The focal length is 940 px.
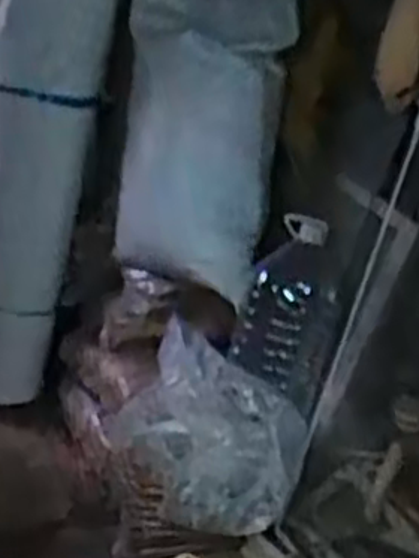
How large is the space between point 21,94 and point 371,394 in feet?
3.10

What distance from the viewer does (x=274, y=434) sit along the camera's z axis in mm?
1742

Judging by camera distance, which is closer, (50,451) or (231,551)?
(231,551)

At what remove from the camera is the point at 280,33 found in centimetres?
198.4

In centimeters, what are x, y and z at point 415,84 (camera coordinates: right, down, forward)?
(38.4, -35.4, 184.6)

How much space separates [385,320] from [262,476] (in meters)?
0.39

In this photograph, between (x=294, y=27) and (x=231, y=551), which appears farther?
(x=294, y=27)

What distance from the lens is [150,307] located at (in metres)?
2.01

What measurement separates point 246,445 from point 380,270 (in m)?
0.42

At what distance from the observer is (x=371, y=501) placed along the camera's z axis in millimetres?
1824

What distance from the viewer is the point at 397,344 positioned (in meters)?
1.85

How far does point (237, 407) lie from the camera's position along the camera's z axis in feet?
5.90

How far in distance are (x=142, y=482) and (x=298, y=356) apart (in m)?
0.39

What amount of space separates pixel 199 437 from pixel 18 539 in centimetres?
39.8

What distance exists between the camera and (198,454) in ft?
5.75

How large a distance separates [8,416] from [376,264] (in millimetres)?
955

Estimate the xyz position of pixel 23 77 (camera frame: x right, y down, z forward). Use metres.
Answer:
(-0.379, -0.401, 2.010)

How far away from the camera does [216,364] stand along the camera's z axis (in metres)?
1.81

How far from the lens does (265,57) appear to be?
1.98 metres

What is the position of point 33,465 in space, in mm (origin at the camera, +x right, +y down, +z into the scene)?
(-414, 438, 2173)
